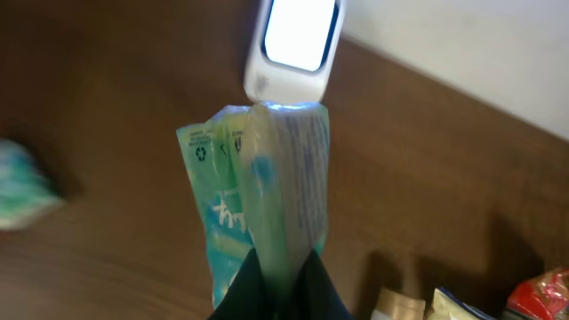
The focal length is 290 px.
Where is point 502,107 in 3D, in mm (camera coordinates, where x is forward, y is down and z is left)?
(402, -73, -311)

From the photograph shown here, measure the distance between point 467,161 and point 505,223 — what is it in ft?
0.32

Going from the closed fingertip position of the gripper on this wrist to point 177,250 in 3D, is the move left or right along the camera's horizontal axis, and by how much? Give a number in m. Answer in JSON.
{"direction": "left", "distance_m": 0.111}

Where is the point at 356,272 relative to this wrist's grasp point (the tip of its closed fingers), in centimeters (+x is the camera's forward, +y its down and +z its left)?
(24.0, 9.7, -8.7)

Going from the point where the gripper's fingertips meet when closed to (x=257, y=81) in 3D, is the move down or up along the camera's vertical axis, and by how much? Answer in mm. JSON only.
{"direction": "up", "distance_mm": 118}

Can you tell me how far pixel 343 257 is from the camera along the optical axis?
33.6 centimetres

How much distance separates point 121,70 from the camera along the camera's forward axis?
0.33m

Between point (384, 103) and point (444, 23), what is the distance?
111mm

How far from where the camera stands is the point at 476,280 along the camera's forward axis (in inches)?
14.17

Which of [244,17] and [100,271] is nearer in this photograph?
[100,271]

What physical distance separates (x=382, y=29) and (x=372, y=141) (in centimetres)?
14.0

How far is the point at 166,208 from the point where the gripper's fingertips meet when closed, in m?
0.25

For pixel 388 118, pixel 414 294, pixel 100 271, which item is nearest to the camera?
pixel 100 271

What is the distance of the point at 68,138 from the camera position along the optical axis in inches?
12.09

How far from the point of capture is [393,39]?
0.37 meters

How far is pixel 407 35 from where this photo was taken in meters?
0.35

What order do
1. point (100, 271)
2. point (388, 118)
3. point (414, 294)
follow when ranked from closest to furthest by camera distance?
point (100, 271) → point (414, 294) → point (388, 118)

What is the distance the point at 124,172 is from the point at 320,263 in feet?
0.96

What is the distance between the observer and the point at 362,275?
335mm

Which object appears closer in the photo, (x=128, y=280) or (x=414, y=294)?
(x=128, y=280)

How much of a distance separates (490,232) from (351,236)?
0.20 metres

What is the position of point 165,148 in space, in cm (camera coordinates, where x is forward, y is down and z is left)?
(32.4, -1.2, 13.1)

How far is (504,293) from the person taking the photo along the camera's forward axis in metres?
0.36

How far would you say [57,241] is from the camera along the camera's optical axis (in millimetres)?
287

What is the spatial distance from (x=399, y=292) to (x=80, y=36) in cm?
47.9

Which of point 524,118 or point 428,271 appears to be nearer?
point 428,271

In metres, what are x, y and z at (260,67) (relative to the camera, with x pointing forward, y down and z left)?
(0.297, -0.095, 0.023)
